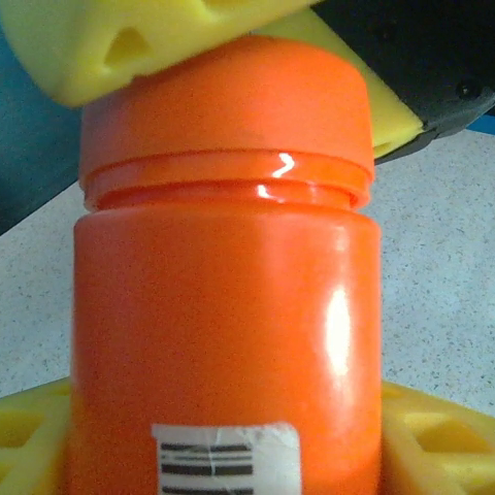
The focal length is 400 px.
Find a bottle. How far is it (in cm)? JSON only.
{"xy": [225, 368], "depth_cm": 5.0}
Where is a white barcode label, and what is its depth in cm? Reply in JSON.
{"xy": [202, 459], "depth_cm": 4.9}
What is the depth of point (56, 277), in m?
0.433
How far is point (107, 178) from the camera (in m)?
0.059
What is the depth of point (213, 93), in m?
0.051
